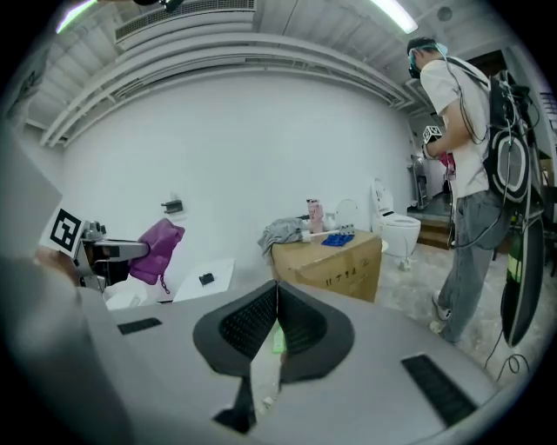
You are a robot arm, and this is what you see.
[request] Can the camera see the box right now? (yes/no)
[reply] Yes
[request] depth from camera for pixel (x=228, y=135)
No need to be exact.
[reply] It's about 108cm away.
